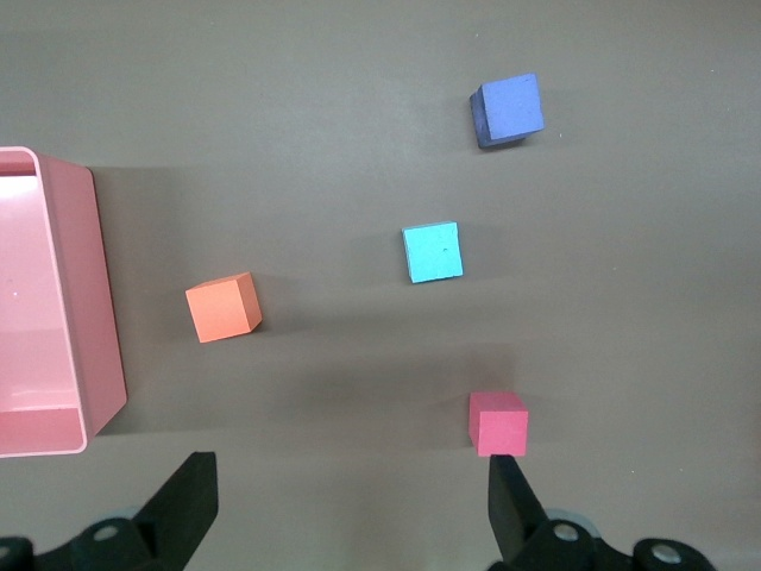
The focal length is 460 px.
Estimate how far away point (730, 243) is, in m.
0.58
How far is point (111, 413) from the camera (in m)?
0.55
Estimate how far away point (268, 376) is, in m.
0.59
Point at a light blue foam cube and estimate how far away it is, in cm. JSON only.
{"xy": [432, 244], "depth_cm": 50.8}
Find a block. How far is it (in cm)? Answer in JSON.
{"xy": [222, 303], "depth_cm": 51.6}
